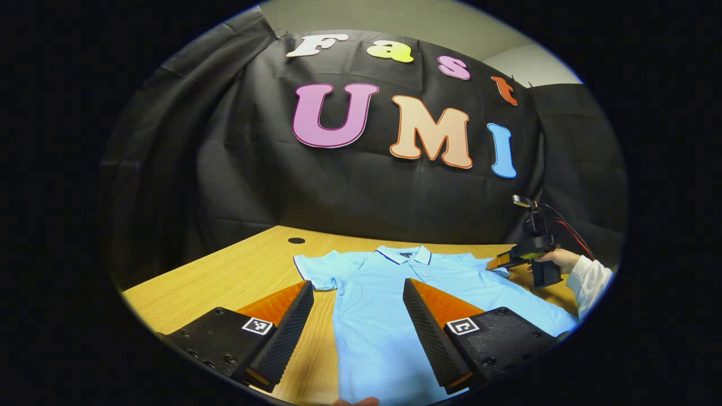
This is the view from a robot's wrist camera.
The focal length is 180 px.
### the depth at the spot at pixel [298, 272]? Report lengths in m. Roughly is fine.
Roughly 0.33 metres.

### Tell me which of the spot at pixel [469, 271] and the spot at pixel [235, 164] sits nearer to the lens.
Closer: the spot at pixel [469, 271]

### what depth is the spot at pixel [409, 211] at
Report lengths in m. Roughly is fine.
0.61 metres from the camera.

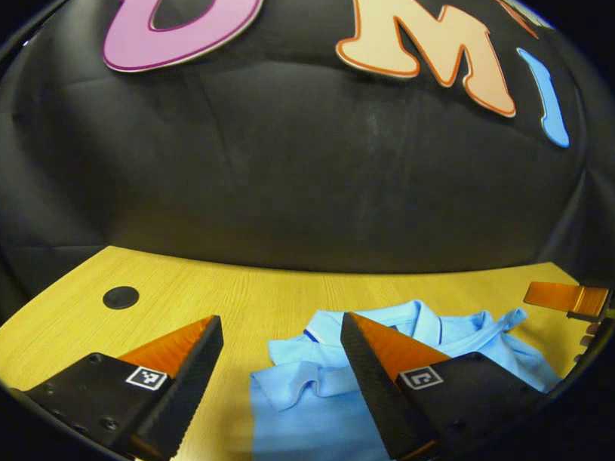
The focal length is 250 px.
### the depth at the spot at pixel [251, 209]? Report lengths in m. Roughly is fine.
Roughly 0.31 metres.

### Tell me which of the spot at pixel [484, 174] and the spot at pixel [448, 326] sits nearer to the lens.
Closer: the spot at pixel [448, 326]

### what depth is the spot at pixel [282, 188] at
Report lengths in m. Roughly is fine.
0.29 metres from the camera.

